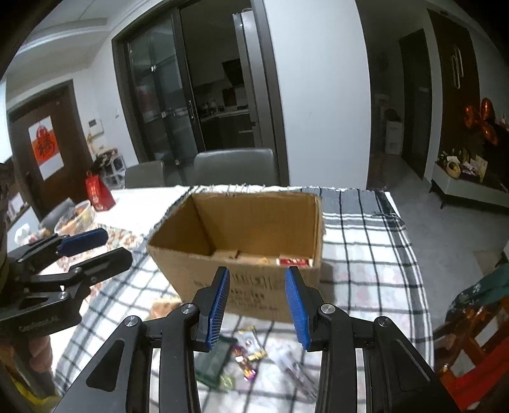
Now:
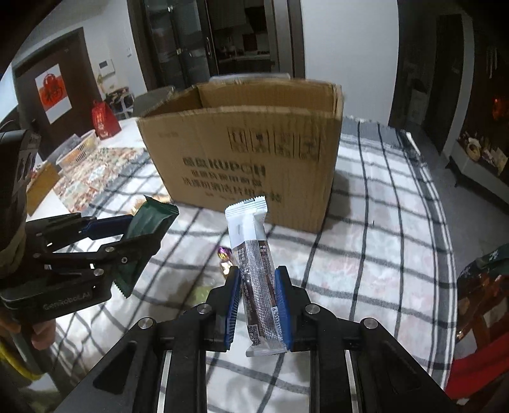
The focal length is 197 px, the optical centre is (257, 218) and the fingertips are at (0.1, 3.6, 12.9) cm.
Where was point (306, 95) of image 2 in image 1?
[292, 207]
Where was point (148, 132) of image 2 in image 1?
[159, 259]
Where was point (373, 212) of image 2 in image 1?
[355, 295]
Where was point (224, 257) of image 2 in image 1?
[237, 353]
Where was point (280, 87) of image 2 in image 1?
[269, 200]
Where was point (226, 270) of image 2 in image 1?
[240, 362]
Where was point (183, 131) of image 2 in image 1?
[193, 267]
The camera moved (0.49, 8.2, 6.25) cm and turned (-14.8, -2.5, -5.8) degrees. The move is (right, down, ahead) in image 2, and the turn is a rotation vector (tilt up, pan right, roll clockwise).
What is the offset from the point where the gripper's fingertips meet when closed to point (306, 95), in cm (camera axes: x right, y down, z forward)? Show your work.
Match in image 1: (292, 207)
Lens distortion: too large to triangulate
Estimated depth ≈ 23.2 cm
Right of the camera ≈ 6.9 cm
Down from the camera ≈ -17.5 cm
From the fingertips = (right, down, depth) - fingertips = (6.9, -17.5, 23.2) - (0.1, 3.6, 12.9) = (6.8, -21.1, 10.3) cm
Between the fingers? no
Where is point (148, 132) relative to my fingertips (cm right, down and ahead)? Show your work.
Match in image 1: (159, 259)
Lens distortion: too large to triangulate
Estimated depth ≈ 19.4 cm
Right of the camera ≈ -13.2 cm
Down from the camera ≈ -10.5 cm
From the fingertips = (right, down, depth) - fingertips = (-13.2, -10.5, 19.4) - (0.1, 3.6, 12.9) = (-13.3, -14.1, 6.5) cm
Between the fingers? no
